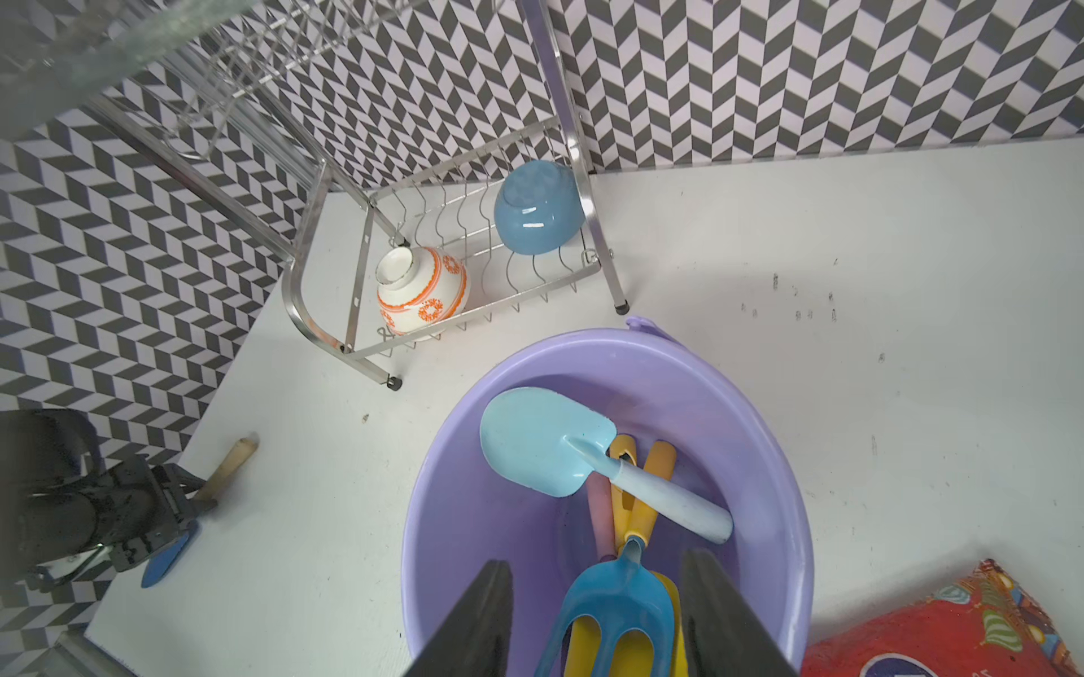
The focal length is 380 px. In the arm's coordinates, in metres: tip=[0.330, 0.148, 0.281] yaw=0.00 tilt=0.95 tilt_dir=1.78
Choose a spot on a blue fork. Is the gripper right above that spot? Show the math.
Blue fork: at (615, 593)
Spot straight below the gripper: (663, 560)
Gap right in the picture ≈ -0.023 m
Gap up in the picture ≈ -0.016 m
Picture right, in the arm's axes = (cos(yaw), sin(yaw)) = (cos(0.00), sin(0.00)) = (1.000, 0.000)
Picture up, in the arm's axes = (-sin(yaw), cos(yaw)) = (0.000, 1.000)
Move = gap right × picture right + gap up × picture up = -0.023 × (1.000, 0.000) + (-0.016) × (0.000, 1.000) = (-0.023, -0.016) m
New position = tip + move = (0.330, 0.148) + (-0.023, -0.016) = (0.307, 0.132) m
Length of the move = √((-0.023)² + (-0.016)²) = 0.028 m
Lined up (within 0.02 m)? 0.028 ≥ 0.02, so no
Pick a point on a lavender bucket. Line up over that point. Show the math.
Lavender bucket: at (458, 469)
Spot straight below the gripper: (663, 560)
Gap right in the picture ≈ -0.109 m
Gap up in the picture ≈ 0.048 m
Picture right, in the arm's axes = (cos(yaw), sin(yaw)) = (cos(0.00), sin(0.00)) = (1.000, 0.000)
Picture up, in the arm's axes = (-sin(yaw), cos(yaw)) = (0.000, 1.000)
Move = gap right × picture right + gap up × picture up = -0.109 × (1.000, 0.000) + 0.048 × (0.000, 1.000) = (-0.109, 0.048) m
New position = tip + move = (0.330, 0.148) + (-0.109, 0.048) = (0.221, 0.196) m
Length of the move = √((-0.109)² + 0.048²) = 0.119 m
Lined up to begin with (within 0.02 m)? 0.119 ≥ 0.02, so no
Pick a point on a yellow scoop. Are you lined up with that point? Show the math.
Yellow scoop: at (587, 642)
Spot straight below the gripper: (663, 560)
Gap right in the picture ≈ -0.039 m
Gap up in the picture ≈ -0.040 m
Picture right, in the arm's axes = (cos(yaw), sin(yaw)) = (cos(0.00), sin(0.00)) = (1.000, 0.000)
Picture up, in the arm's axes = (-sin(yaw), cos(yaw)) = (0.000, 1.000)
Move = gap right × picture right + gap up × picture up = -0.039 × (1.000, 0.000) + (-0.040) × (0.000, 1.000) = (-0.039, -0.040) m
New position = tip + move = (0.330, 0.148) + (-0.039, -0.040) = (0.291, 0.108) m
Length of the move = √((-0.039)² + (-0.040)²) = 0.056 m
Lined up (within 0.02 m)? 0.056 ≥ 0.02, so no
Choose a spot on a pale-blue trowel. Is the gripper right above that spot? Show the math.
Pale-blue trowel: at (540, 439)
Spot straight below the gripper: (663, 560)
Gap right in the picture ≈ -0.064 m
Gap up in the picture ≈ 0.070 m
Picture right, in the arm's axes = (cos(yaw), sin(yaw)) = (cos(0.00), sin(0.00)) = (1.000, 0.000)
Picture up, in the arm's axes = (-sin(yaw), cos(yaw)) = (0.000, 1.000)
Move = gap right × picture right + gap up × picture up = -0.064 × (1.000, 0.000) + 0.070 × (0.000, 1.000) = (-0.064, 0.070) m
New position = tip + move = (0.330, 0.148) + (-0.064, 0.070) = (0.266, 0.218) m
Length of the move = √((-0.064)² + 0.070²) = 0.095 m
Lined up (within 0.02 m)? 0.095 ≥ 0.02, so no
